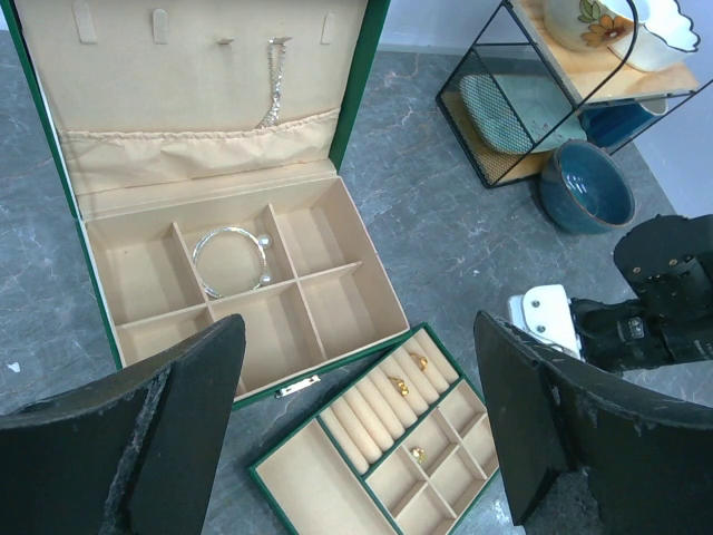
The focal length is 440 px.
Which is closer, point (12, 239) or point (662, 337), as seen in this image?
point (662, 337)

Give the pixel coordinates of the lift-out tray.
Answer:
(296,480)

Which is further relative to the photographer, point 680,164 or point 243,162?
point 680,164

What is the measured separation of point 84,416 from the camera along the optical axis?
2.62 inches

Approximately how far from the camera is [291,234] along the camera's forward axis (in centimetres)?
44.6

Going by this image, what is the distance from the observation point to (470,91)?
59.0 centimetres

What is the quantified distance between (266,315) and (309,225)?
0.109m

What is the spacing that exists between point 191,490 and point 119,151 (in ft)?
0.930

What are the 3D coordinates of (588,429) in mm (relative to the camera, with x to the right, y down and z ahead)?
(39, 28, 74)

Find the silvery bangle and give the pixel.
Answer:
[231, 260]

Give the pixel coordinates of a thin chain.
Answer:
[276,93]

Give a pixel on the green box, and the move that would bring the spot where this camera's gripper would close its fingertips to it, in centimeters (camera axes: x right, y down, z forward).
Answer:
(334, 305), offset (-2.6, 1.8, 28.5)

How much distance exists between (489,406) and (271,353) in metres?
0.287

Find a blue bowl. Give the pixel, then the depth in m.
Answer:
(585,184), 0.647 m

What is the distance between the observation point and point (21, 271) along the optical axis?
1.128 ft

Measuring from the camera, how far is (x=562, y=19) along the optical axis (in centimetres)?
46.3

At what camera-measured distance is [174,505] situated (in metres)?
0.094

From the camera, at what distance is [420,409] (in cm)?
40.9

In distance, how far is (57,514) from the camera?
6.2cm

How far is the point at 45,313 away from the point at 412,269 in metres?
0.345

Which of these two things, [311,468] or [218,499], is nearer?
[218,499]

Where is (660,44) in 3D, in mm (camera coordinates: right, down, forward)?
(346, -262, 503)
